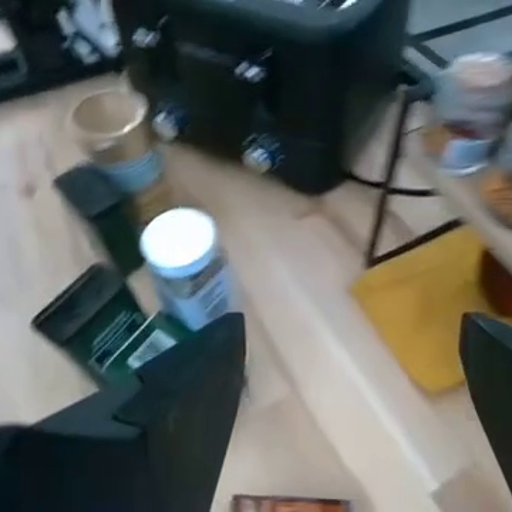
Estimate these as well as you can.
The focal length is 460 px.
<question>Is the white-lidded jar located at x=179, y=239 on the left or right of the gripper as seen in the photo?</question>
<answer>left</answer>
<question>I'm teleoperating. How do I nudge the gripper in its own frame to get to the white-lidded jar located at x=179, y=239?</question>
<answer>Left by 0.096 m, then down by 0.038 m, then forward by 0.180 m.</answer>
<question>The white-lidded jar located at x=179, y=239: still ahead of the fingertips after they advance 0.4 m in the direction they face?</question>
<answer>No.</answer>
